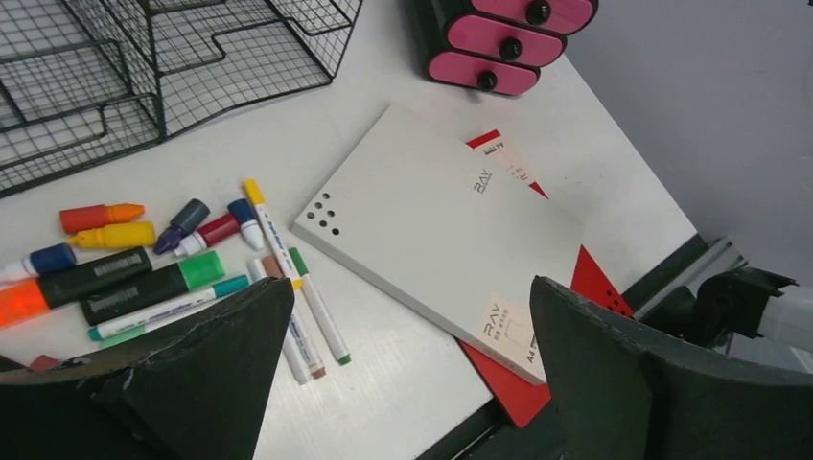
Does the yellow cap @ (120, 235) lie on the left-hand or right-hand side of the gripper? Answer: Left
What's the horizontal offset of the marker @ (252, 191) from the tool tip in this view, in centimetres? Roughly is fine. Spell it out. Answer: Sixteen centimetres to the left
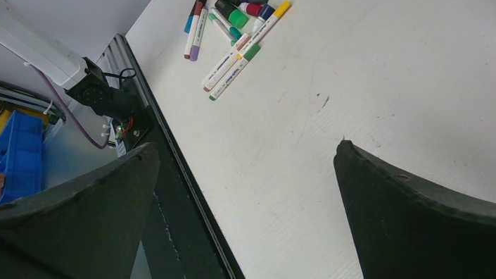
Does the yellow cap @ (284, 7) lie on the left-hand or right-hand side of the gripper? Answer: Right
